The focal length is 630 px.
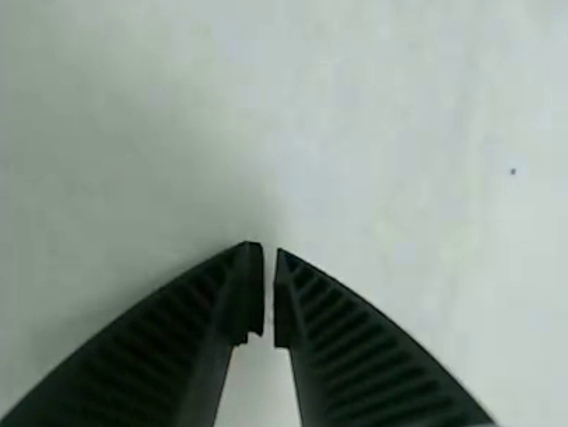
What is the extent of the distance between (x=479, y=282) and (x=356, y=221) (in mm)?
30

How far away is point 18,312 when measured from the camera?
0.12 meters

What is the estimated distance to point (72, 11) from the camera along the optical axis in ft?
0.38

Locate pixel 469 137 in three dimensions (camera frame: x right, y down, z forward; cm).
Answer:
(3.8, -1.6, 12.9)

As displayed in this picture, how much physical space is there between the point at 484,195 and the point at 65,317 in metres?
0.09

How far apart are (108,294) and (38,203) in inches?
0.87

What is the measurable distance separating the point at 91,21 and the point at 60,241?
4.2 centimetres

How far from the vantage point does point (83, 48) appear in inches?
4.60

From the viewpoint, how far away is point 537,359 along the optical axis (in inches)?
5.54

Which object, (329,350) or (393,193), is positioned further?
(393,193)

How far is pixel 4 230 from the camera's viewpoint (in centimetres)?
12.1

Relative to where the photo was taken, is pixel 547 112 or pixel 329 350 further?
pixel 547 112

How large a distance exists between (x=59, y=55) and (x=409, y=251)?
0.08m

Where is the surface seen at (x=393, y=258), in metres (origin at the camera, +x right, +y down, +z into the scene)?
(0.023, 0.009, 0.132)

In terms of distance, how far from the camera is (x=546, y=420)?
14.4 cm

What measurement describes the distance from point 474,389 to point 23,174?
10.4 centimetres

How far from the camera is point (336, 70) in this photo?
0.405 ft

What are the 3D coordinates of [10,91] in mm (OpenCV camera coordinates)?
(-50, -23, 117)

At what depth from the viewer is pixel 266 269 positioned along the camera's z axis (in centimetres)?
12.9

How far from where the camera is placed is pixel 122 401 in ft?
0.29
